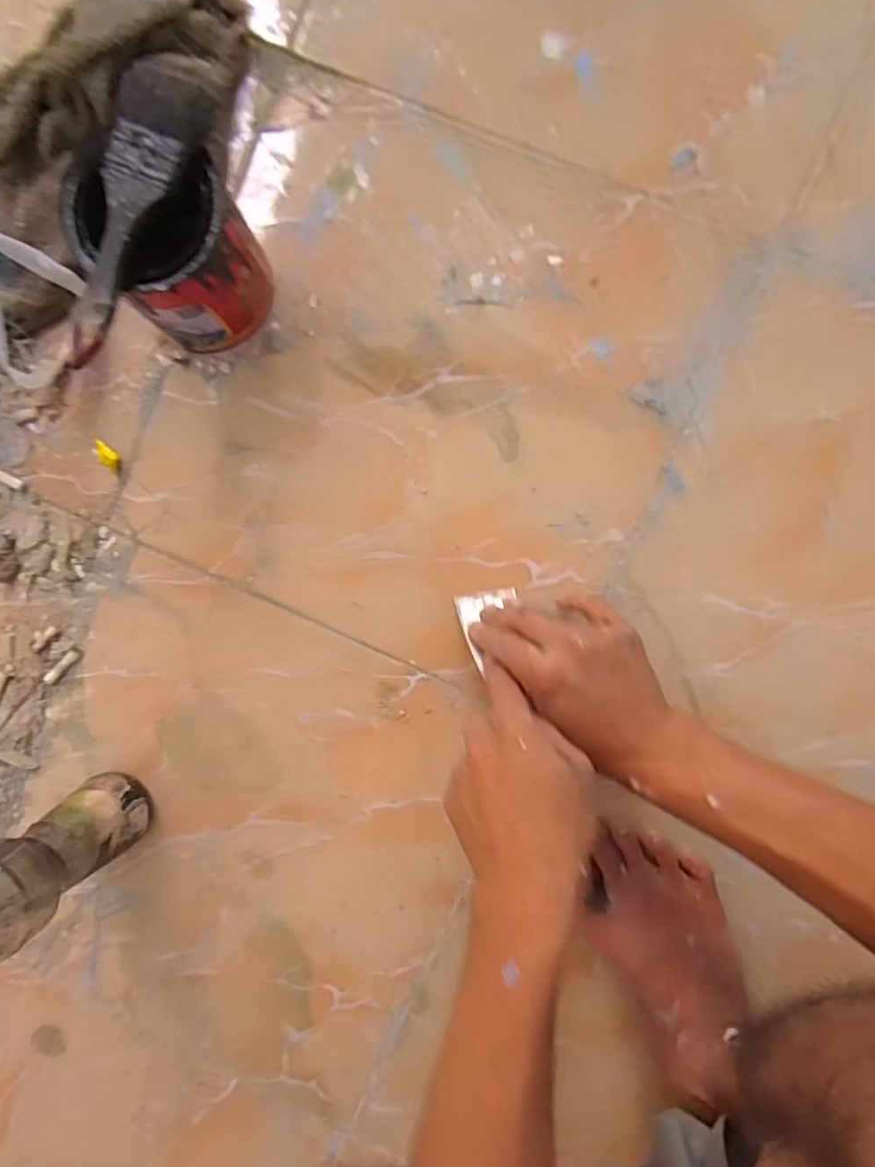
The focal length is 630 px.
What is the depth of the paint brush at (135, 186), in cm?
38.2
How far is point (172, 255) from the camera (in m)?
0.403
